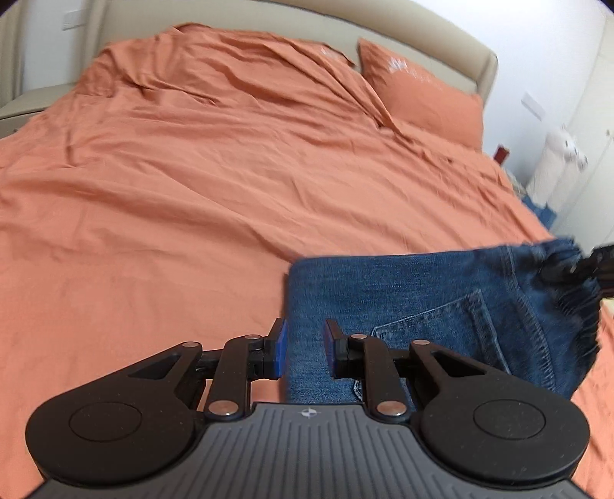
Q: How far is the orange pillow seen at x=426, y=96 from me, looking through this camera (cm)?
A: Approximately 93.1cm
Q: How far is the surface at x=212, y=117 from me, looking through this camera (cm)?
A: Approximately 51.5cm
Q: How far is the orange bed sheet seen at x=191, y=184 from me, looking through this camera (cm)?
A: Approximately 36.1cm
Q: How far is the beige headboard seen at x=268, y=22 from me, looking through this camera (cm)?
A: Approximately 81.5cm
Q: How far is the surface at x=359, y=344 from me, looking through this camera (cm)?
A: Approximately 10.1cm
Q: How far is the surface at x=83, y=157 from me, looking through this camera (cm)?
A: Approximately 33.8cm
